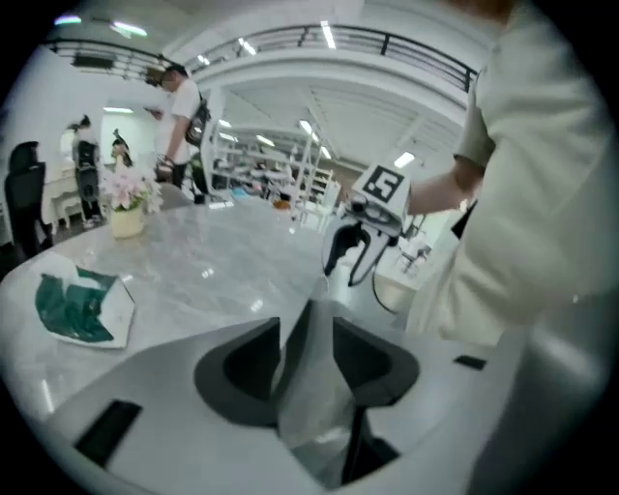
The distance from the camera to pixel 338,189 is 6.70 metres.
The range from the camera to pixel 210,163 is 2.35 metres.
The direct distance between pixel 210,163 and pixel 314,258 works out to 3.19 metres.
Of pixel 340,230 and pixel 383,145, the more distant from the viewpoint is pixel 383,145.
